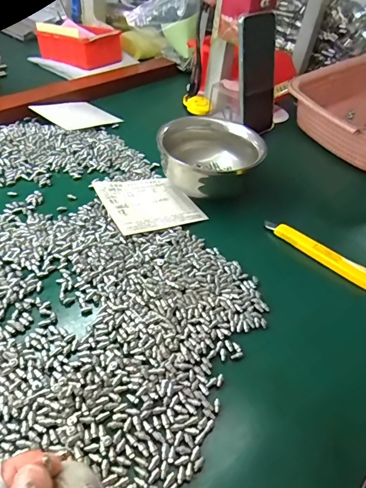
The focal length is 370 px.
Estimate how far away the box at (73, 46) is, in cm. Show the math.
Edges: (38, 45), (121, 50)
Real size across the line of sight ≈ 15.9 cm
Size in the image = √((121 − 38)² + (50 − 45)²) = 83 px
Distance = focal length × real size ÷ size in the image = 370 × 15.9 ÷ 83 = 70.9 cm
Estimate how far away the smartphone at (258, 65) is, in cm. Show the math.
Edges: (256, 12), (256, 132)
Real size across the line of sight ≈ 17.7 cm
Size in the image = 132 − 12 = 120 px
Distance = focal length × real size ÷ size in the image = 370 × 17.7 ÷ 120 = 54.6 cm
